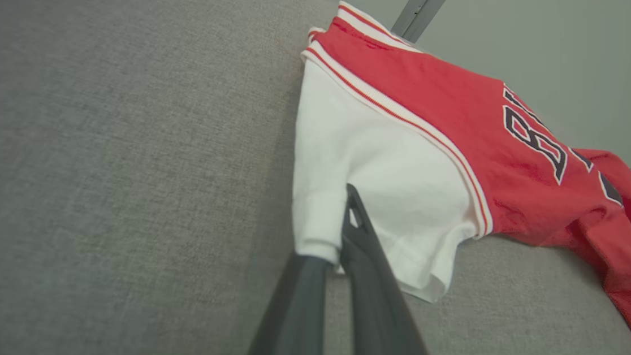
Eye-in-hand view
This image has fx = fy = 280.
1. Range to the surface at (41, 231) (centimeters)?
9.9
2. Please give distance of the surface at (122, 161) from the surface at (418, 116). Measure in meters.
0.161
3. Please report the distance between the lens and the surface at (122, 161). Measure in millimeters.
120
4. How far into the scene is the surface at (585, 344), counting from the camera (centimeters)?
16.7
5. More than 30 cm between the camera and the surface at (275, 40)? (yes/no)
No.
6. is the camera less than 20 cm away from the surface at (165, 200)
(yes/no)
Yes.
